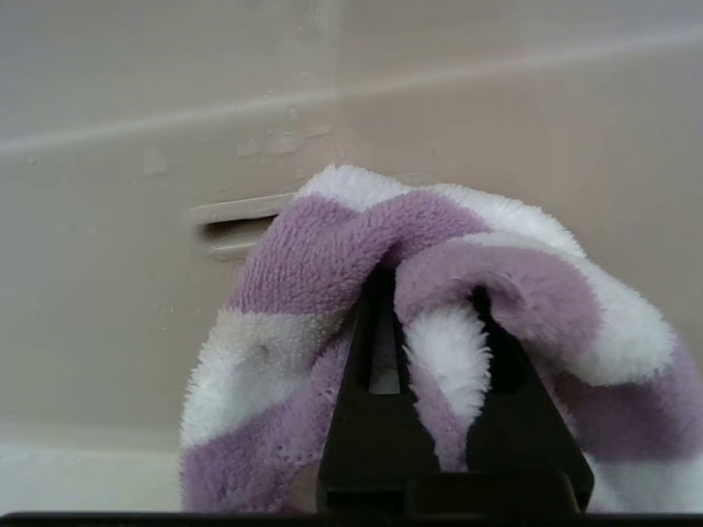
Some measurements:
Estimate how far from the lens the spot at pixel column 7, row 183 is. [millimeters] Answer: About 162 mm.
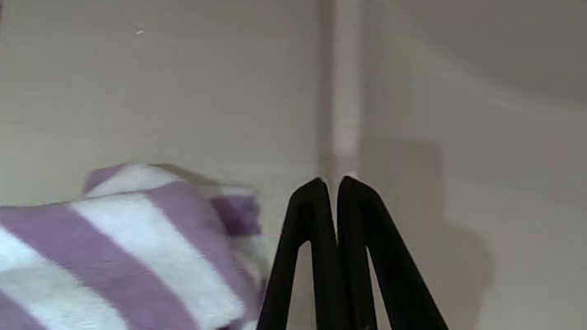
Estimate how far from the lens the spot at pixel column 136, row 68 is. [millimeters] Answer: About 369 mm.
